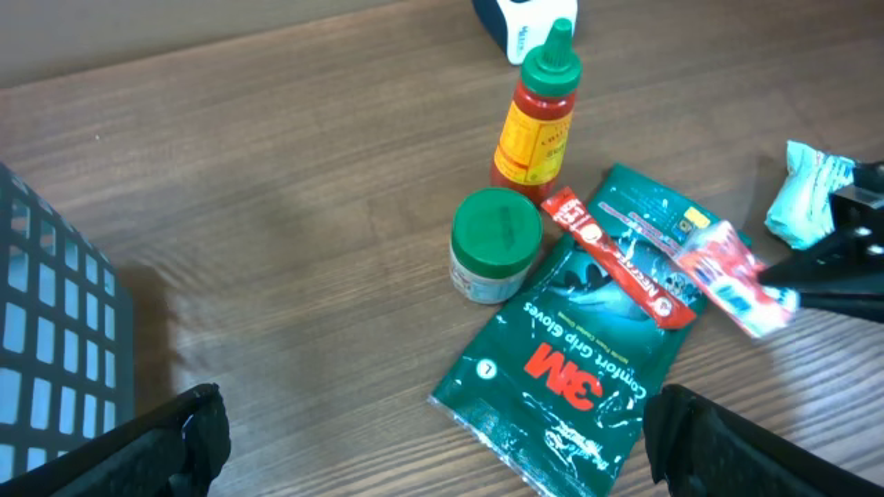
Query: Would you say the green lid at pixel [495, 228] is narrower than 10cm? Answer yes or no.
Result: Yes
Query: Which direction in the image, down or up, should the green pouch be moved toward the bottle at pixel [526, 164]?
Result: Up
Query: With the green lid as the reference, is the green pouch down or up on screen?
Result: Down
